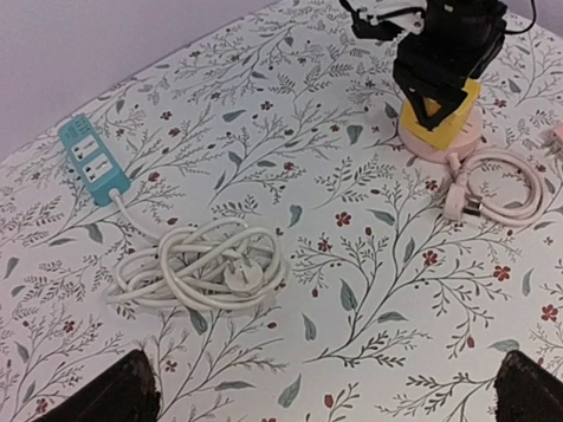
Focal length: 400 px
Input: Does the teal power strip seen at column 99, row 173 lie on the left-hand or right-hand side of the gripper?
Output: left
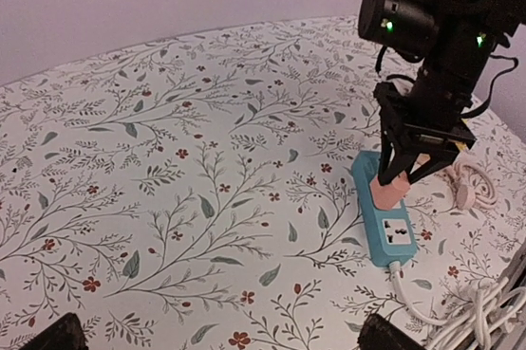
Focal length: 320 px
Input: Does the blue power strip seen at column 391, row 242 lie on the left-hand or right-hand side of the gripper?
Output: right
